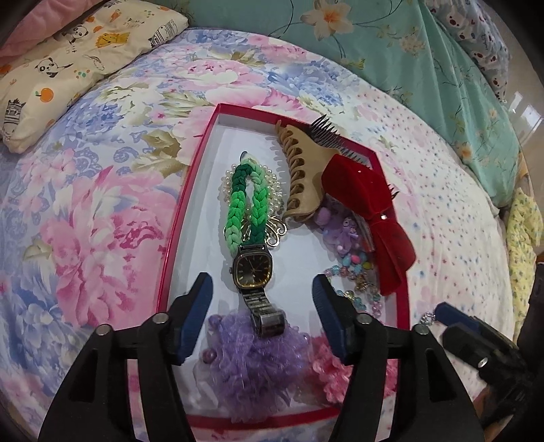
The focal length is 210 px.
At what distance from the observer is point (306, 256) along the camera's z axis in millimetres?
180

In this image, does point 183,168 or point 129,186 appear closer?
point 129,186

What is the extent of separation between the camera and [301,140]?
207 millimetres

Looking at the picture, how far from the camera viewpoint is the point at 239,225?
157 mm

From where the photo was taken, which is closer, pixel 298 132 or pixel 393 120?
pixel 298 132

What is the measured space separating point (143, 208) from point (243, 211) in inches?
3.37

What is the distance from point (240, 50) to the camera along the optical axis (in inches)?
12.09

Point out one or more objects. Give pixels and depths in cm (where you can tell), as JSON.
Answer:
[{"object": "shallow red-rimmed tray", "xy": [183, 210], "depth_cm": 14.8}, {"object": "wristwatch", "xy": [253, 272], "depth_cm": 14.6}, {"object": "teal flowered pillow", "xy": [408, 51]}, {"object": "cartoon-print pillow", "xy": [68, 64]}, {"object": "floral quilt", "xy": [102, 210], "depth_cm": 14.2}, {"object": "green braided band", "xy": [248, 207]}]

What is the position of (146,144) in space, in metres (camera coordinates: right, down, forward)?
(-0.118, -0.080, 0.180)

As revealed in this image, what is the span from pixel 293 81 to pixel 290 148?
212 millimetres

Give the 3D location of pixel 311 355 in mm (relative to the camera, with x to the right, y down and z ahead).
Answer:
(34, 92, 122)

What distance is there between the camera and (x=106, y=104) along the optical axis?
19.0 cm

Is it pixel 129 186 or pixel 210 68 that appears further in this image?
pixel 210 68

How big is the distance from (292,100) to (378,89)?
0.286m

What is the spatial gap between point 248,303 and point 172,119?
0.211 m

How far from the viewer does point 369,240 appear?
16.1 cm

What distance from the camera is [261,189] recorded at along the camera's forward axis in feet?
0.534

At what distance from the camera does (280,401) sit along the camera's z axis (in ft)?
0.346
